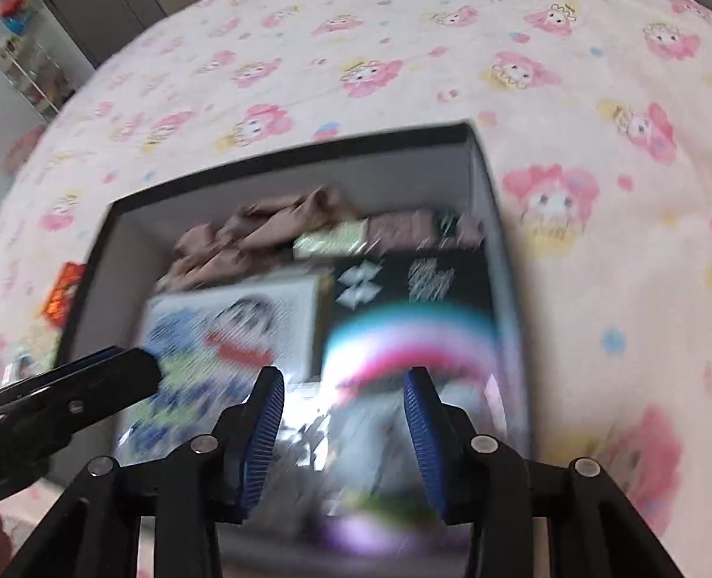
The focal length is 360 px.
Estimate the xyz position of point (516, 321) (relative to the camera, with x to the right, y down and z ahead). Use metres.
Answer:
(0.068, 0.014, 0.142)

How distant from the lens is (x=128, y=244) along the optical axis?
0.28m

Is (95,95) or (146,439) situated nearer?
(146,439)

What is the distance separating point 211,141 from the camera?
41.3 cm

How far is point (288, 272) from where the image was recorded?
247mm

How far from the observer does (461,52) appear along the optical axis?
1.211ft

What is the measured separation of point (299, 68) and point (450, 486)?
1.743ft

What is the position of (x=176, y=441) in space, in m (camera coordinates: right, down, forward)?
(-0.124, 0.107, 0.213)

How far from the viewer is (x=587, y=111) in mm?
277

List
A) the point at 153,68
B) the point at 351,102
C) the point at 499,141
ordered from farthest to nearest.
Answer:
the point at 153,68 → the point at 351,102 → the point at 499,141

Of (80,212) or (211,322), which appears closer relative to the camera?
(211,322)

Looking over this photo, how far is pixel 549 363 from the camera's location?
200 mm

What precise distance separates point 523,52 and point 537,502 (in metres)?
0.47

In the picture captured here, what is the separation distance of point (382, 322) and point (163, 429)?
0.17 meters

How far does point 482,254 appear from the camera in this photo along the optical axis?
220 millimetres

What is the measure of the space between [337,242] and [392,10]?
1.660ft

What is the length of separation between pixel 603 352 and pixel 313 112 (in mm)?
379

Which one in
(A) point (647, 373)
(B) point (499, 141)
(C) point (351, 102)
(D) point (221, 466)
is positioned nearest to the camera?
(D) point (221, 466)

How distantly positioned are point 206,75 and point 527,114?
1.776 feet

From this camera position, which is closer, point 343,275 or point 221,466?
point 221,466

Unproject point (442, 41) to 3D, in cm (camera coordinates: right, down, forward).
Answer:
(12.0, -33.1, 39.2)

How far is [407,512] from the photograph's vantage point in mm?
155

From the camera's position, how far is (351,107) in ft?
1.23
